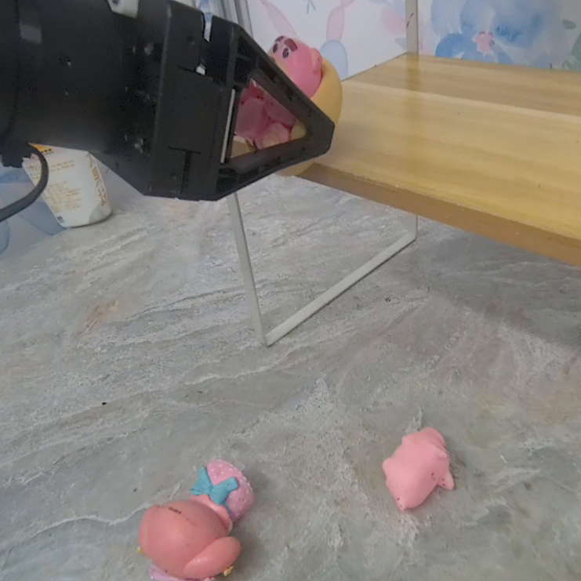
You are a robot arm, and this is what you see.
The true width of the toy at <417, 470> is 3.8 cm.
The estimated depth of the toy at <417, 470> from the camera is 29.8 cm.
